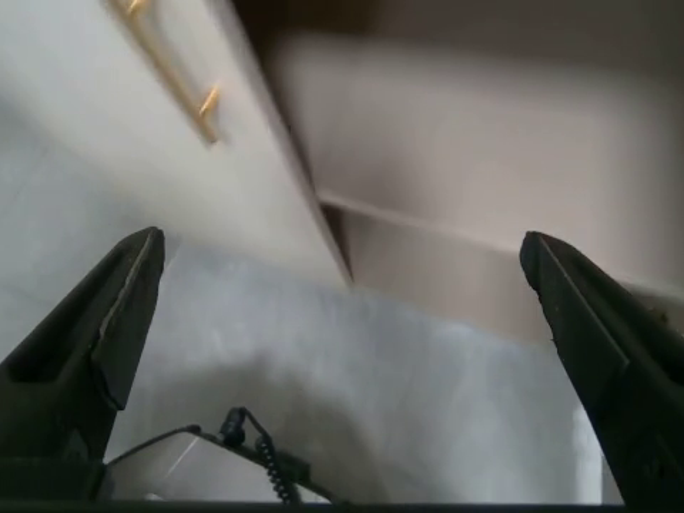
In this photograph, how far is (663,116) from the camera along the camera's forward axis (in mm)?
474

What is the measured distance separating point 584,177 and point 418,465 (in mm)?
508

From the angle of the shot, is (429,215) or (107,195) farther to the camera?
(107,195)

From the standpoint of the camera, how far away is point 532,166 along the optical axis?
48.0 cm

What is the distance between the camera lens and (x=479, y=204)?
18.67 inches

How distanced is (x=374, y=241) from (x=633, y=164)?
38.5 cm

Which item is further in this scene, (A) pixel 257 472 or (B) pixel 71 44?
(A) pixel 257 472

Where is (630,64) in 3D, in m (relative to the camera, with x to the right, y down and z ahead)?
(0.299, -0.200, 0.502)

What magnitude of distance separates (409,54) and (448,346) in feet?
1.561

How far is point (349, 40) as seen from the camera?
576 millimetres

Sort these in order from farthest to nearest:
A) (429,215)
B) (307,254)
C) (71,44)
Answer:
(307,254) > (429,215) > (71,44)

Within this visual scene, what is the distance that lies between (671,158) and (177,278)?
0.824 m

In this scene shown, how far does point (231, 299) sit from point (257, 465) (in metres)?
0.365

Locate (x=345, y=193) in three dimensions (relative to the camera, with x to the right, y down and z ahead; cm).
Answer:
(0.3, -6.9, 50.5)

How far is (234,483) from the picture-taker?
616 mm

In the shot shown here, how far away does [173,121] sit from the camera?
0.420 metres

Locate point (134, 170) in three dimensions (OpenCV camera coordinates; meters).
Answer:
(-0.274, -0.114, 0.598)

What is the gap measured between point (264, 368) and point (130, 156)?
1.497 ft

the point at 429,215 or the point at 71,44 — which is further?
the point at 429,215

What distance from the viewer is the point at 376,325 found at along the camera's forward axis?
84.0cm

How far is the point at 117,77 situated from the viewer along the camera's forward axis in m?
0.381

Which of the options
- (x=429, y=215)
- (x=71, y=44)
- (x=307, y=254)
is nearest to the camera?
(x=71, y=44)

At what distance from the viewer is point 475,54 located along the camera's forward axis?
0.541m
